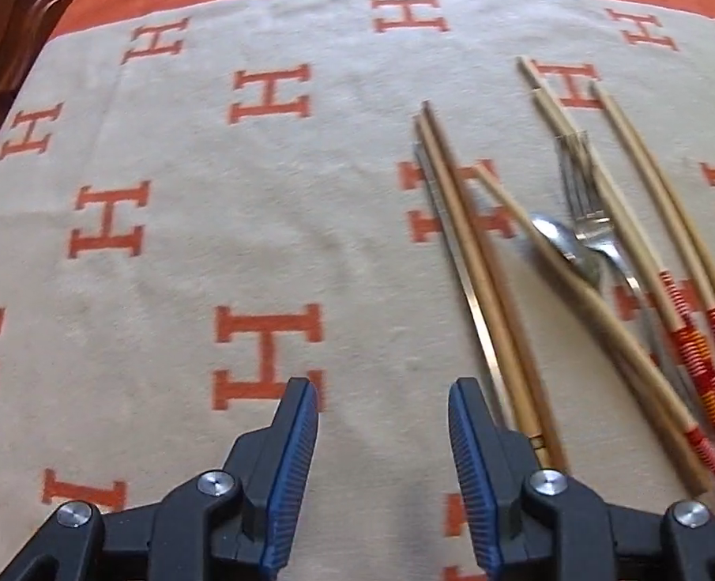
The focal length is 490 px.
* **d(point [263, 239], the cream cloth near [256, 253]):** 7 mm
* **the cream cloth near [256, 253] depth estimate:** 213 mm
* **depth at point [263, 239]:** 216 mm
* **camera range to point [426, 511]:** 167 mm
